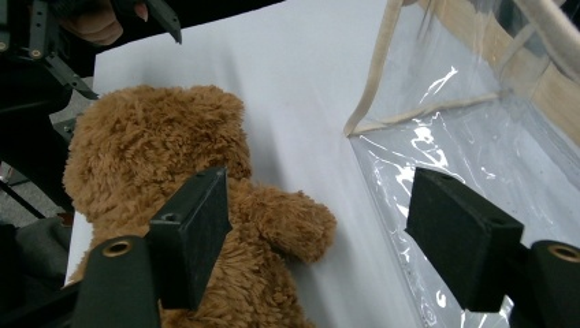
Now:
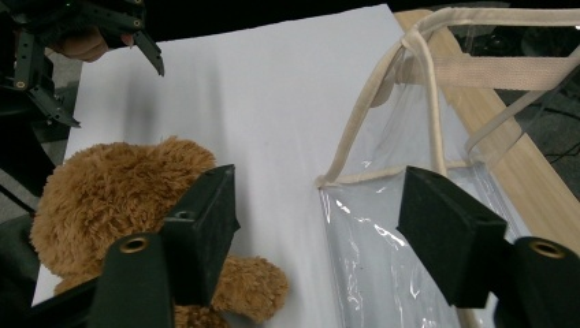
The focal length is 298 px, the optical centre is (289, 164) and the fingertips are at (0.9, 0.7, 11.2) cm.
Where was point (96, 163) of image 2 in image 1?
[125, 97]
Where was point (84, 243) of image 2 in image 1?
[121, 169]
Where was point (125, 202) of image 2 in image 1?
[159, 128]
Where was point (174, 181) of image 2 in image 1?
[205, 113]
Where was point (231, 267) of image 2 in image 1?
[276, 193]
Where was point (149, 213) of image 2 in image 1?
[185, 138]
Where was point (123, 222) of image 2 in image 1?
[159, 145]
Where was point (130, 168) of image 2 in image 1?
[160, 100]
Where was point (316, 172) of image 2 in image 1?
[343, 123]
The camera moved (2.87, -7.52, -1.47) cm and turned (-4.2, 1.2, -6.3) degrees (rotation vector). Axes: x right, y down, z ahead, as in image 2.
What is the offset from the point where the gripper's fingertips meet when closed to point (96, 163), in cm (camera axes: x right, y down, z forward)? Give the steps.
In image 1: (125, 97)
Lens distortion: small
Corrected for the turn = (125, 97) rotated by (4.2, -1.2, 6.3) degrees = (123, 54)
Shift in y = 54 - 163 = -109 px
Pixels from centre = 54 - 164 = -110 px
Depth = (focal length × move down - pixels from centre × move ahead) / shift = (298 × (-7.52) - (-110) × (-1.47)) / (-109) = (-2240.96 - 161.7) / (-109) = -2402.66 / (-109) = 22.0 cm
Right of the camera ≈ -14.4 cm
Down from the camera ≈ -0.1 cm
From the fingertips = (right, down, depth) - fingertips = (-14.4, -0.1, 22.0) - (0.9, 0.7, 11.2) = (-15.3, -0.8, 10.8) cm
Between the fingers? no
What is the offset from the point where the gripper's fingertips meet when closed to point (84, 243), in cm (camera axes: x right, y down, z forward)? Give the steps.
In image 1: (121, 169)
Lens distortion: small
Corrected for the turn = (121, 169) rotated by (4.2, -1.2, 6.3) degrees = (114, 128)
Shift in y = 128 - 243 = -115 px
Pixels from centre = 128 - 164 = -36 px
Depth = (focal length × move down - pixels from centre × move ahead) / shift = (298 × (-7.52) - (-36) × (-1.47)) / (-115) = (-2240.96 - 52.92) / (-115) = -2293.88 / (-115) = 19.9 cm
Right of the camera ≈ -13.9 cm
Down from the camera ≈ 5.4 cm
From the fingertips = (right, down, depth) - fingertips = (-13.9, 5.4, 19.9) - (0.9, 0.7, 11.2) = (-14.8, 4.7, 8.7) cm
Between the fingers? no
